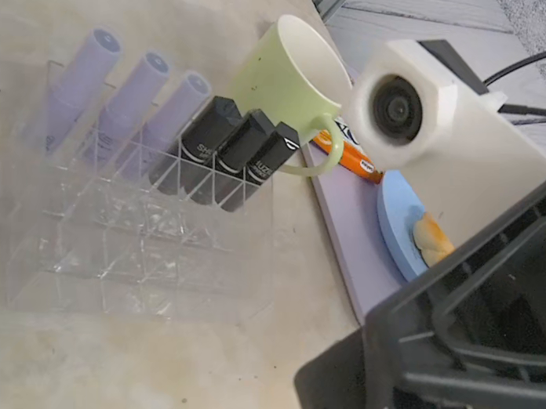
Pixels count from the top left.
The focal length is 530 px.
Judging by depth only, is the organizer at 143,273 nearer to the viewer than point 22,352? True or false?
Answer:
false
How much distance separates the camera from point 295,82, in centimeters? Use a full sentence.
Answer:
The range from the camera to point 295,82 is 43.1 cm.
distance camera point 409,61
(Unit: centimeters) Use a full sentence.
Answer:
Point 409,61 lies at roughly 16.2 cm from the camera.
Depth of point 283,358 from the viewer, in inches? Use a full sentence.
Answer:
The estimated depth of point 283,358 from the camera is 15.7 in.
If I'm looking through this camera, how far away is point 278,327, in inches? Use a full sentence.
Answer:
The camera sees point 278,327 at a depth of 16.3 in.
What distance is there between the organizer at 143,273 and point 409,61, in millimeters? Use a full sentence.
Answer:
The distance separating the organizer at 143,273 and point 409,61 is roughly 247 mm.
